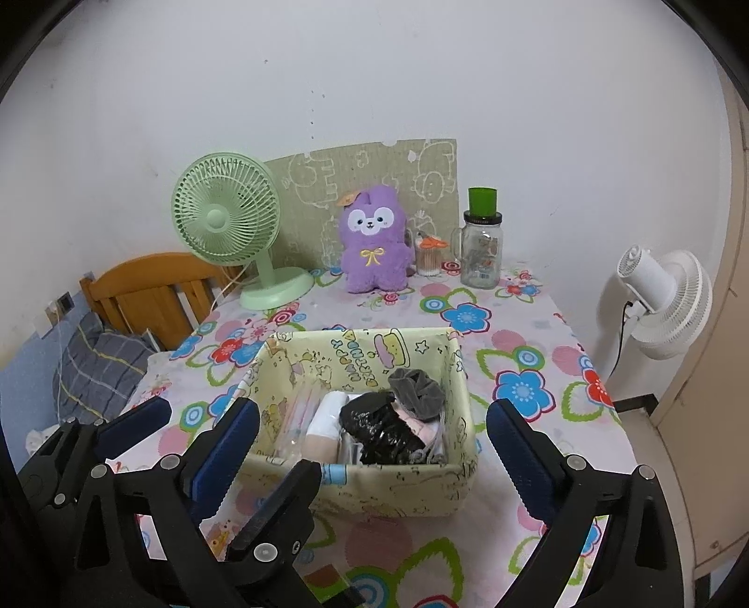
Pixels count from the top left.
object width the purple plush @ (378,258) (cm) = 12
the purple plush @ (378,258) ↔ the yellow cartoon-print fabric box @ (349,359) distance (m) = 0.28
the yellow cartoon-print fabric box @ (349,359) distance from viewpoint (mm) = 297
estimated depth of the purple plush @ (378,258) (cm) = 52
